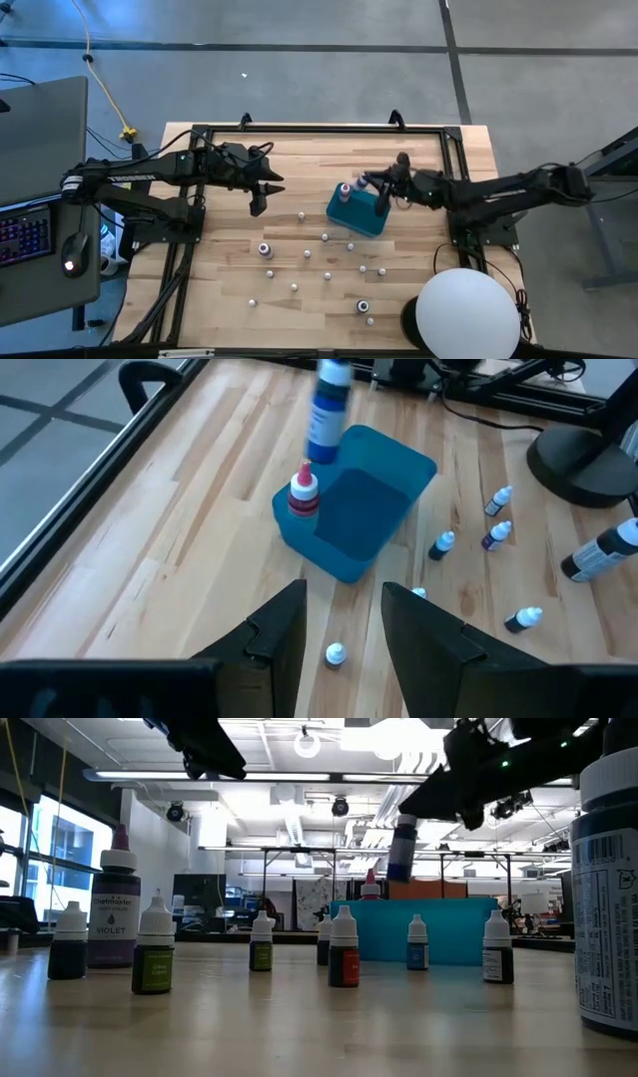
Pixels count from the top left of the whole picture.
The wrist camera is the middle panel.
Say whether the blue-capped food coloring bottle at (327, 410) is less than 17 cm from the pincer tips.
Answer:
nope
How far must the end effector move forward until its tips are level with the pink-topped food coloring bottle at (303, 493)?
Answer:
21.8 cm
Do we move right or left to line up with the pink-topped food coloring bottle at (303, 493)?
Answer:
left
